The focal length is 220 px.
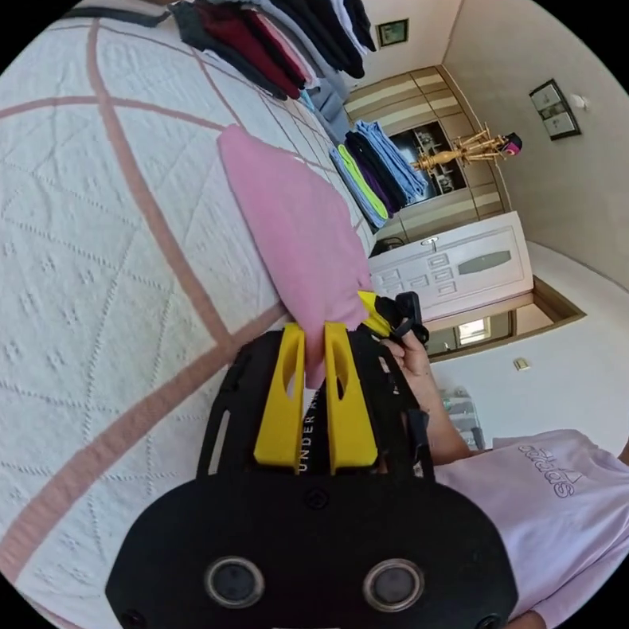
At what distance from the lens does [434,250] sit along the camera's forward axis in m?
2.304

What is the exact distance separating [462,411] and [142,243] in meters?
1.561

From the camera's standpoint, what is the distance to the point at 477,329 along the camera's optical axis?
3.458m

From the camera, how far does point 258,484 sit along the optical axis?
4.6 cm

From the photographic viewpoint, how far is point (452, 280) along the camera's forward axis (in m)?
2.346

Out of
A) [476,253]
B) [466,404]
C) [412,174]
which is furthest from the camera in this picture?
[476,253]

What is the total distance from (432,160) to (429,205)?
87.45 inches

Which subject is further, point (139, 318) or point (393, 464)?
point (139, 318)

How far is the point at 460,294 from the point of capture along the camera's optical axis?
2.367 metres

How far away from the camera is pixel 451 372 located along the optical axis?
1.549 meters

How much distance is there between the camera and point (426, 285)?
8.153 ft

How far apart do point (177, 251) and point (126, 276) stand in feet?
0.125

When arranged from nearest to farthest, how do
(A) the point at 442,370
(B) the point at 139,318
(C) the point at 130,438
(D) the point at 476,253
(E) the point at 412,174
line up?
(C) the point at 130,438 < (B) the point at 139,318 < (E) the point at 412,174 < (A) the point at 442,370 < (D) the point at 476,253

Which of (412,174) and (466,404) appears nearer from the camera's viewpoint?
(412,174)

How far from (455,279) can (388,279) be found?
82.0 centimetres

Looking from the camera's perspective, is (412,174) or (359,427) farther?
(412,174)

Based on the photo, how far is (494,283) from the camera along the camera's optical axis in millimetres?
2156

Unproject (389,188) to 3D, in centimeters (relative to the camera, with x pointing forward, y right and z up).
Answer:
(85.2, 32.8, 54.8)

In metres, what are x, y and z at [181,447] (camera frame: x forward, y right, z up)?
(0.084, -0.064, -0.064)

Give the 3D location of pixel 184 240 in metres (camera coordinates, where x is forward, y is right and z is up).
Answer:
(0.121, -0.081, 0.048)

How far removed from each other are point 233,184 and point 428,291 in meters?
2.746

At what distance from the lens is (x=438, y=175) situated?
10.271 ft

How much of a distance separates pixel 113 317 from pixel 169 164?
0.402 ft
